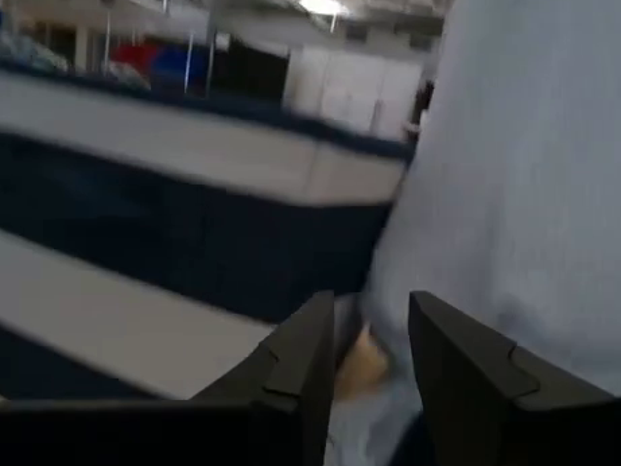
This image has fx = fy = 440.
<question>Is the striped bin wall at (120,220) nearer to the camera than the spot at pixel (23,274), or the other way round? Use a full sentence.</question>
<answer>In the depth comparison of the spot at pixel (23,274) and the striped bin wall at (120,220), the closer one is the striped bin wall at (120,220).</answer>
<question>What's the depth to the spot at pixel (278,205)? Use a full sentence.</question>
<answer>The distance from the camera to the spot at pixel (278,205) is 19.5 centimetres.</answer>
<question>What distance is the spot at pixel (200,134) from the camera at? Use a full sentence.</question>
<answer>In this image, the depth of the spot at pixel (200,134) is roughly 19.9 centimetres.</answer>
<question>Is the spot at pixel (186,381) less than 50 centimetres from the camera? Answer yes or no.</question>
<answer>Yes</answer>
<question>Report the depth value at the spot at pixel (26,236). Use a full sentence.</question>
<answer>Along the camera's viewing axis, the spot at pixel (26,236) is 25.9 centimetres out.</answer>
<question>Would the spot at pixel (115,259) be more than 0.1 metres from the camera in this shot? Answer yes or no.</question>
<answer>Yes</answer>
